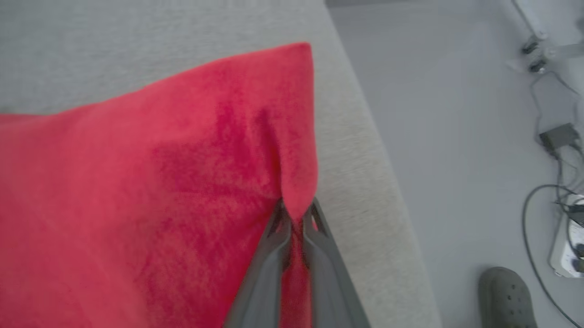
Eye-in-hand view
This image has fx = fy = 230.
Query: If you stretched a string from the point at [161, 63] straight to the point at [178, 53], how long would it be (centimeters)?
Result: 1.6 centimetres
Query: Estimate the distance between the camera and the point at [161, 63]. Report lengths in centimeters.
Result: 18.5 centimetres
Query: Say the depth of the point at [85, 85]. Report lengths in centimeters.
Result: 17.3 centimetres
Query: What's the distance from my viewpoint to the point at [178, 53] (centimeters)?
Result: 18.4 centimetres
